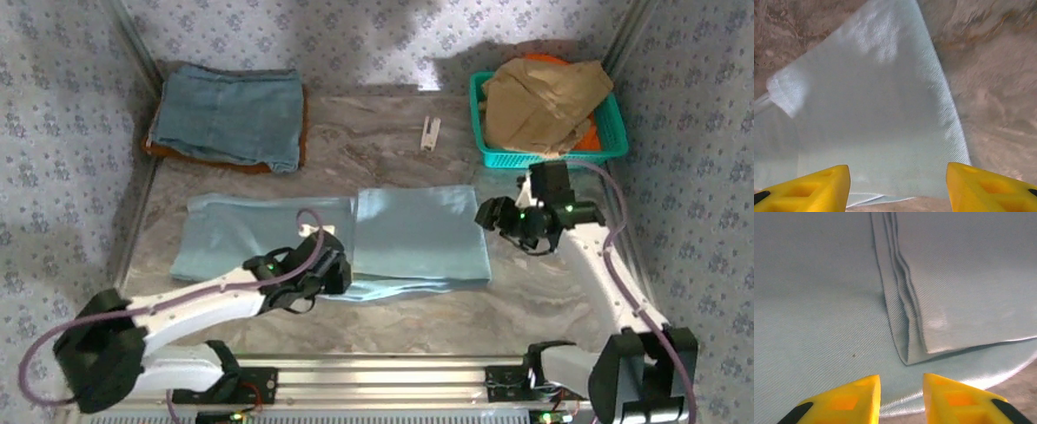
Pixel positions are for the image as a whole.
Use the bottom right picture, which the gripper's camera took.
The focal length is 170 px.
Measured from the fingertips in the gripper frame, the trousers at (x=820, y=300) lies 6.3 cm left, 2.5 cm up and 6.0 cm forward.
